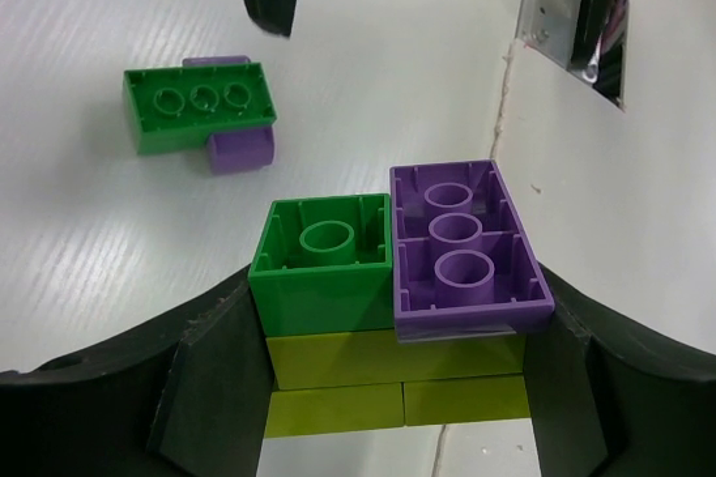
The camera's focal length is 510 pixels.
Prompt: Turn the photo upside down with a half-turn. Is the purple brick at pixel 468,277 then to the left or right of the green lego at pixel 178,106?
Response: left

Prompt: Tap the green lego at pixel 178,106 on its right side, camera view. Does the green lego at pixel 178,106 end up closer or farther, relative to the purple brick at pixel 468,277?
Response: farther

